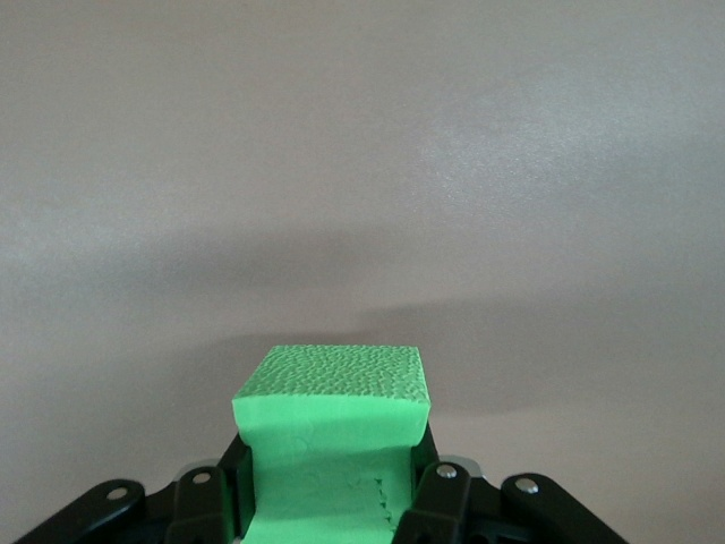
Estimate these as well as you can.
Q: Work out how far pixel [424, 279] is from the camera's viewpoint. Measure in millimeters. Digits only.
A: 237
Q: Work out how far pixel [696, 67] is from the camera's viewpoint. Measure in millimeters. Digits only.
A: 219
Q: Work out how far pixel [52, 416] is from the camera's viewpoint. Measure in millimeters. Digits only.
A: 250
